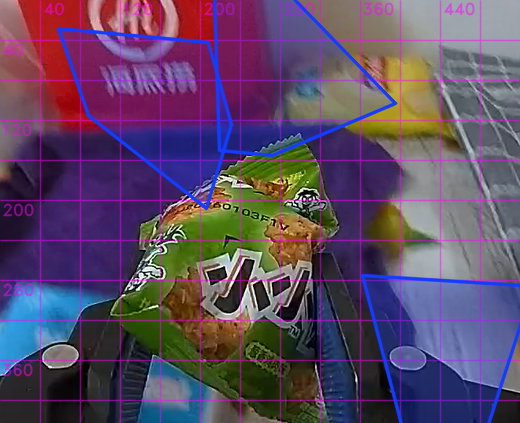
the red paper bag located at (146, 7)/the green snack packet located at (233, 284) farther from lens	The red paper bag.
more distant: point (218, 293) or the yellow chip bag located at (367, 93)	The yellow chip bag located at (367, 93).
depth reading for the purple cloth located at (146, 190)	455 mm.
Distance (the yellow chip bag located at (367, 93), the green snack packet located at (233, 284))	406 mm.
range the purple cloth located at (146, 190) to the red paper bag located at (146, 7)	171 mm.
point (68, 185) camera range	471 mm.
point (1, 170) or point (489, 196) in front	Point (489, 196).
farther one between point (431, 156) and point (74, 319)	Point (431, 156).
